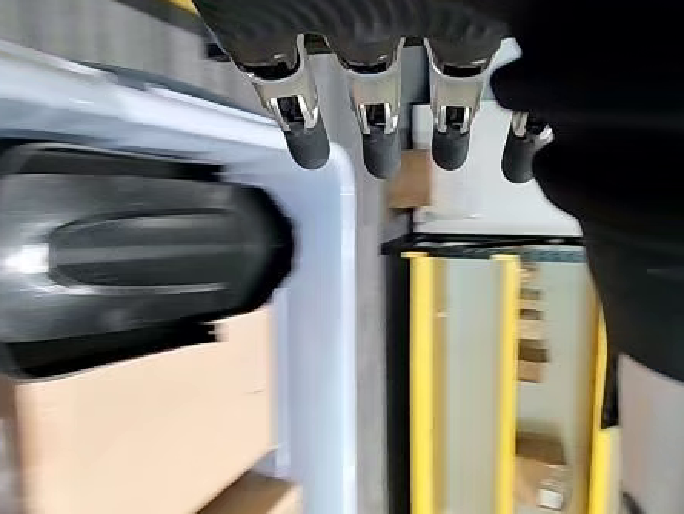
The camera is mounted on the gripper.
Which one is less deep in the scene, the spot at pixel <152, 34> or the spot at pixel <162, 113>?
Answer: the spot at pixel <162, 113>
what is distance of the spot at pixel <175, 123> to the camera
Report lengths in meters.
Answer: 0.289 metres
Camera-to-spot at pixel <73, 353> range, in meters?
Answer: 0.298 metres
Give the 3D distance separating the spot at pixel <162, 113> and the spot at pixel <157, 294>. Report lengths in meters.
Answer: 0.125 metres
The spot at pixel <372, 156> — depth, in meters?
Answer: 0.184 metres
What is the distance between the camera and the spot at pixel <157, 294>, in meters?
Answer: 0.344 metres
